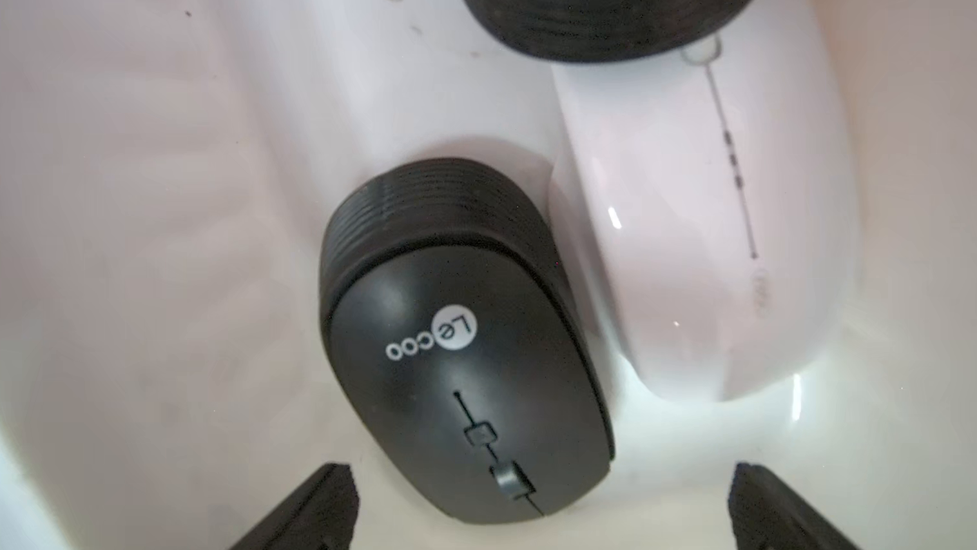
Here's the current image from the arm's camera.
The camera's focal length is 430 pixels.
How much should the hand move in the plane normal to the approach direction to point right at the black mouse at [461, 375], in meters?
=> The gripper should go 0.018 meters to the left and 0.021 meters up.
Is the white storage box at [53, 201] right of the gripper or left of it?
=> Left, as far as I can tell.
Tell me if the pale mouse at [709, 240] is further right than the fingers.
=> yes
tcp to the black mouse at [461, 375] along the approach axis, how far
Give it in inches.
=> Looks like 0.4 inches.
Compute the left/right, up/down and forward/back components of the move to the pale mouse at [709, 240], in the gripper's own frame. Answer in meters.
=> The fingertips will meet the pale mouse at [709, 240] after a gripper-frame move of 0.034 meters to the right, 0.049 meters up and 0.016 meters forward.
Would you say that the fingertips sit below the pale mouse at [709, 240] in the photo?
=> Yes.
